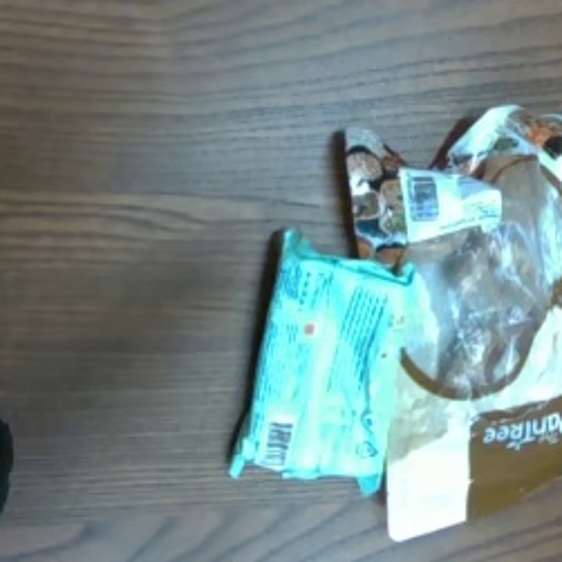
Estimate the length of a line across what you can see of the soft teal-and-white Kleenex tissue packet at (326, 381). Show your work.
Real size ≈ 11.3 cm
Endpoints: (305, 478), (354, 261)
Size in pixels = √((354 - 305)² + (478 - 261)²) = 222 px
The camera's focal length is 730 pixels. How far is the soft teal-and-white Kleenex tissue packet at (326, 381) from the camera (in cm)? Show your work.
Depth = focal length × real size / size in pixels = 730 × 11.3 / 222 = 37.2 cm
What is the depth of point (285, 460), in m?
0.36
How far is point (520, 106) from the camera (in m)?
0.42
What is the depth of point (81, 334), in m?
0.35
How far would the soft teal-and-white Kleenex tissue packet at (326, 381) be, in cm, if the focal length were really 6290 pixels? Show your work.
Depth = focal length × real size / size in pixels = 6290 × 11.3 / 222 = 320.2 cm
